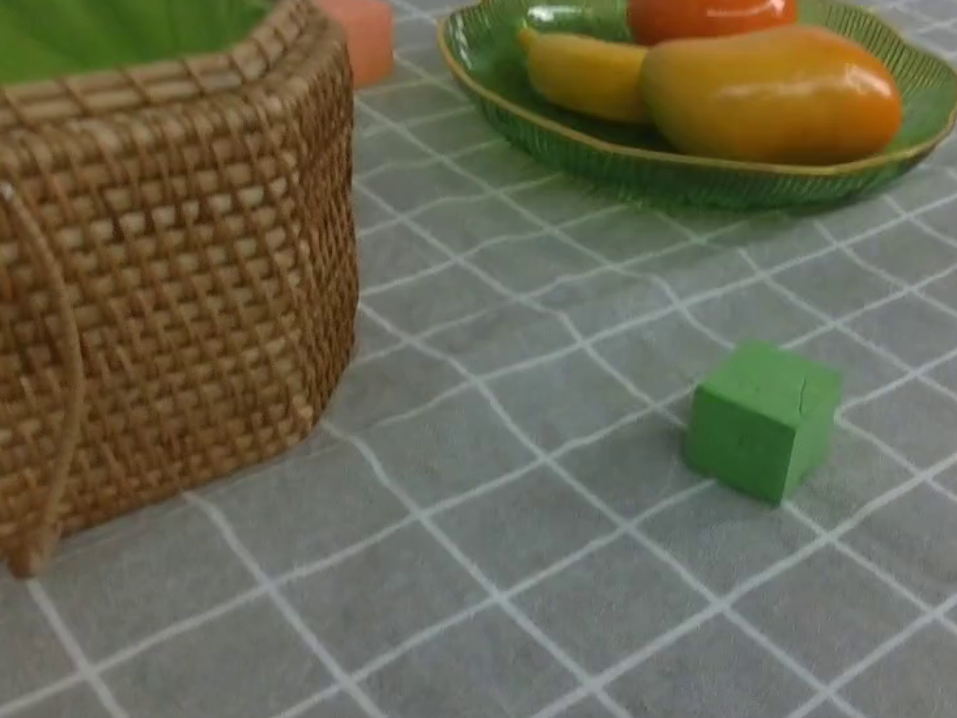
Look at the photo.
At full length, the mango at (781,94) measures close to 12 cm.
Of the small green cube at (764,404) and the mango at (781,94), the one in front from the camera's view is the small green cube.
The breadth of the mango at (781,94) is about 6 cm.
